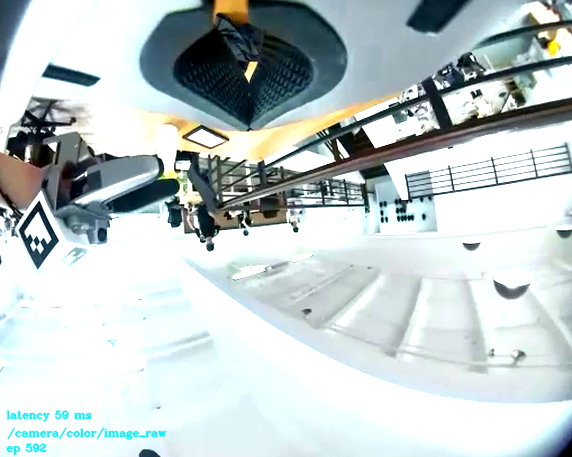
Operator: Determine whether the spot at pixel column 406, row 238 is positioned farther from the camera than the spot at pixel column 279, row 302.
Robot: Yep.
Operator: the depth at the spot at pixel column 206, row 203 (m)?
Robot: Roughly 2.07 meters.
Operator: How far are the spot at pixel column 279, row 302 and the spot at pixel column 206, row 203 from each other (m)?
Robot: Roughly 3.65 meters.
